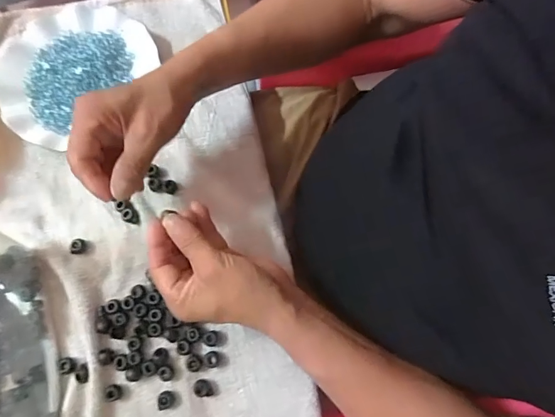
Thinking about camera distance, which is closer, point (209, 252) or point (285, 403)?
point (209, 252)

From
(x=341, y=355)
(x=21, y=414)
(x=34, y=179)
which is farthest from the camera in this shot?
(x=34, y=179)

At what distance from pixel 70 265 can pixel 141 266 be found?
70mm

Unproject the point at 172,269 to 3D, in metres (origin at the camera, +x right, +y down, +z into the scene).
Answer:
(-0.090, 0.052, 0.332)

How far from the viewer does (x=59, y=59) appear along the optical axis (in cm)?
44.9

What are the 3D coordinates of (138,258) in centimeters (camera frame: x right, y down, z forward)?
(-14.7, 5.3, 41.0)

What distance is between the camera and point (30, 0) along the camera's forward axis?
1069 mm

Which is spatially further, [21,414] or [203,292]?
[21,414]

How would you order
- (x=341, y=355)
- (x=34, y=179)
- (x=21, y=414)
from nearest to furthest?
(x=341, y=355)
(x=21, y=414)
(x=34, y=179)

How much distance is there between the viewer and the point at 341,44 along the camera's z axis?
425mm

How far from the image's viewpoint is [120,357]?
0.373m

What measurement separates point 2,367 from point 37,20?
399 mm

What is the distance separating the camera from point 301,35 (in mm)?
409

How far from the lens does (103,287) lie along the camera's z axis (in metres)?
0.399

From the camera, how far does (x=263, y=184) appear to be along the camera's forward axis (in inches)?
16.88

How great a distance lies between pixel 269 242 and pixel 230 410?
16.5 centimetres

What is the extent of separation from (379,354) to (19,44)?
20.92 inches

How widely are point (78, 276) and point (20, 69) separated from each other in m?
0.261

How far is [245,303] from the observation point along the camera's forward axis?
1.001 feet

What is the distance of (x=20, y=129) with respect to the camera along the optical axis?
43.0cm

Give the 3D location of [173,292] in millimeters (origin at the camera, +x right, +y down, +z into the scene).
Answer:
(-87, 70, 324)

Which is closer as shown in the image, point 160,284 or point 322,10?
point 160,284

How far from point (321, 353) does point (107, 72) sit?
383mm
